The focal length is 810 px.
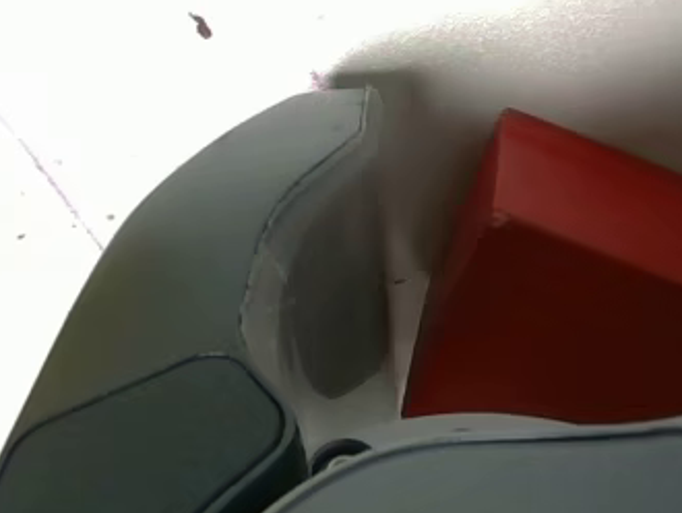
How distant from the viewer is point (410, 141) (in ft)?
0.467

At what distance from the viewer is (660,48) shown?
12.4 cm

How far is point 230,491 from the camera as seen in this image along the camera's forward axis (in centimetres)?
6.7

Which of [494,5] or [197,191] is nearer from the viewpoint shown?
[197,191]

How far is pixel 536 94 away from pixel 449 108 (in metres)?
0.015

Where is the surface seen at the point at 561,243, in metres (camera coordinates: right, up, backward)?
(0.029, 0.002, -0.106)

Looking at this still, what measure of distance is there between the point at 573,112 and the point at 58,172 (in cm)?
10.0

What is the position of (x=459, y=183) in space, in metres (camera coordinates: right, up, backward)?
(0.021, 0.013, -0.144)

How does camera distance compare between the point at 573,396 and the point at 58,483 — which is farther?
the point at 573,396

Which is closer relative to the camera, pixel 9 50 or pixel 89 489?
pixel 89 489

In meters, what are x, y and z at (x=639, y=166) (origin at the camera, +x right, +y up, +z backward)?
(0.050, 0.015, -0.131)

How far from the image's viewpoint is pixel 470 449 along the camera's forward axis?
0.063 meters

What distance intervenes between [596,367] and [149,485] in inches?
2.74

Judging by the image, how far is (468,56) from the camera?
13.2 centimetres

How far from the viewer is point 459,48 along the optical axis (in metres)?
0.131

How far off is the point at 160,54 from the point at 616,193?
0.083 metres

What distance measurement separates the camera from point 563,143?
0.130 metres

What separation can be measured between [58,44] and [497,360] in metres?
0.097

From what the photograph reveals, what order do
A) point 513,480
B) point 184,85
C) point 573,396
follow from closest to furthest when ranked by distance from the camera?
1. point 513,480
2. point 573,396
3. point 184,85

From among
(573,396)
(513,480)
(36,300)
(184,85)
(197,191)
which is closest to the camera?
(513,480)

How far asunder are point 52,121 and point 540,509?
12.9 centimetres

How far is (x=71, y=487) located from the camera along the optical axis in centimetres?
6.9

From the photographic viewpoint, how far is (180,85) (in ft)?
0.481
